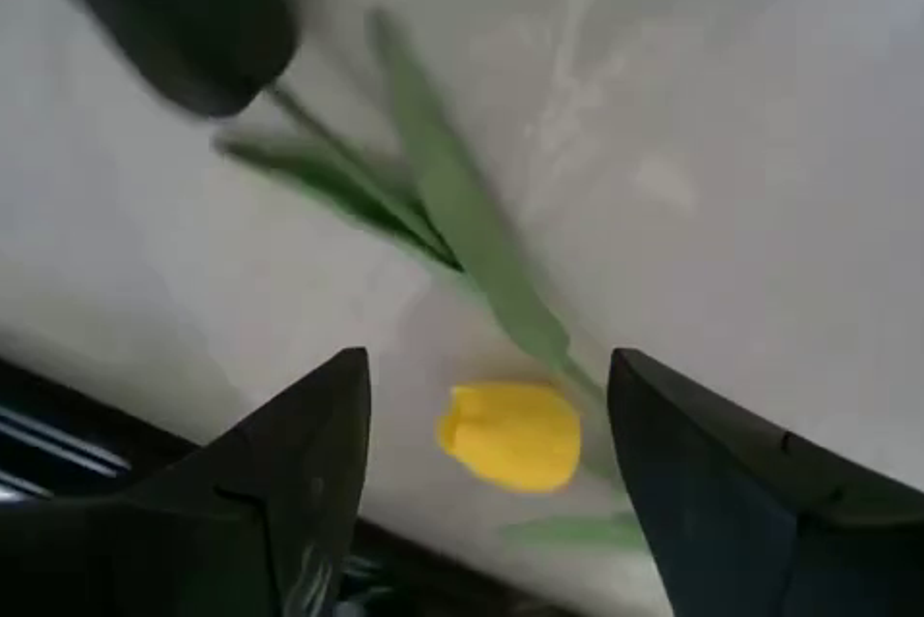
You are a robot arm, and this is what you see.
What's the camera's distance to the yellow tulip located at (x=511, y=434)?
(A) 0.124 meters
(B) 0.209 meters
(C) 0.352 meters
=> B
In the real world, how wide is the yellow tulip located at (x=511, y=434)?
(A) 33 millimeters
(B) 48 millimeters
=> B
